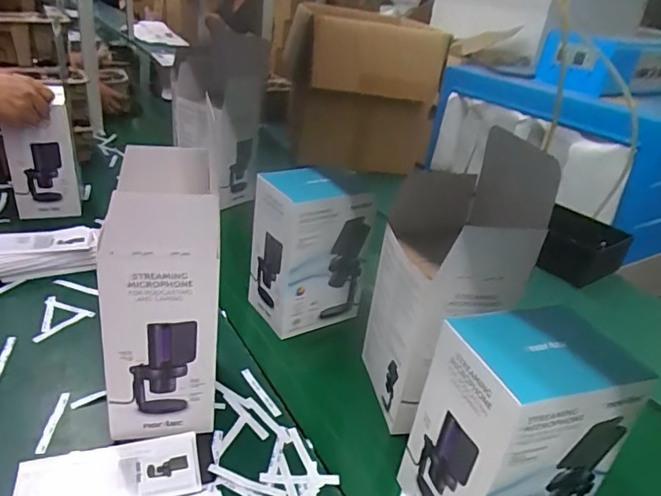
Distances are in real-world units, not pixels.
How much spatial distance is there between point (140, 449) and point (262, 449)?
140 mm

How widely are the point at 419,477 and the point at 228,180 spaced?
2.769 feet

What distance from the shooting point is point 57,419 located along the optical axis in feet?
1.95

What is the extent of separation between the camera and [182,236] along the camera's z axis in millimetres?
475

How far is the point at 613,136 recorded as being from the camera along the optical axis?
4.835ft

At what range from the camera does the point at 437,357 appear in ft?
1.65

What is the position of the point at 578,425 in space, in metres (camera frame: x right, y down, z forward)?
(0.211, 0.151, 0.439)

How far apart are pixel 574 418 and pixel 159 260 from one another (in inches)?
15.52

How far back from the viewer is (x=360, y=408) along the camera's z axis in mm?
793

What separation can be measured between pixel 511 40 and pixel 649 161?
92.2 cm

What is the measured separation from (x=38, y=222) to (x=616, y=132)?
4.904 ft

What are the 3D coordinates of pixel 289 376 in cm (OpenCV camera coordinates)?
(-6.7, 20.8, 81.8)

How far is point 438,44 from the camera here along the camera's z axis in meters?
1.36

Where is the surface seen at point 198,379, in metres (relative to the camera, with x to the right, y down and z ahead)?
(-0.148, 0.147, 0.560)

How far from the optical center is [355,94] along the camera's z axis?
137.3cm

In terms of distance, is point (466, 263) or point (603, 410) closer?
point (603, 410)

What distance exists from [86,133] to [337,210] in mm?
747

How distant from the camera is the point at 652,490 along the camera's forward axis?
0.60 meters

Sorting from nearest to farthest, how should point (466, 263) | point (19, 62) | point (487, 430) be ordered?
point (487, 430) → point (466, 263) → point (19, 62)

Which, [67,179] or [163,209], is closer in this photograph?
[163,209]

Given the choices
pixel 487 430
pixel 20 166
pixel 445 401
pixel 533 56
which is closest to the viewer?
pixel 487 430

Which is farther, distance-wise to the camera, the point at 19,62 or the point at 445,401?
the point at 19,62

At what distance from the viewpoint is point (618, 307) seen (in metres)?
1.04
